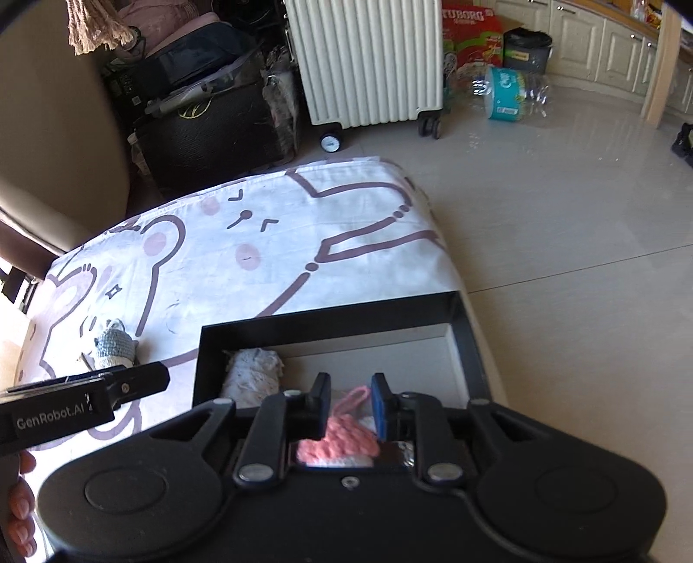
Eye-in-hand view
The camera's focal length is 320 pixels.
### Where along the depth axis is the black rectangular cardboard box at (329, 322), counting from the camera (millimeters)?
242 millimeters or so.

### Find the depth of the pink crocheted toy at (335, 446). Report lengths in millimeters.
About 190 millimeters from the camera.

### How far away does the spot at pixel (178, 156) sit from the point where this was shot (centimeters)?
64.3 centimeters or so.

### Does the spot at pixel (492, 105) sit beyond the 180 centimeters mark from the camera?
No

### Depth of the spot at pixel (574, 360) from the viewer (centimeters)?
41.4 centimeters or so.

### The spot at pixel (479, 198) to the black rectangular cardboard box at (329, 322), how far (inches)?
Looks like 20.8 inches.

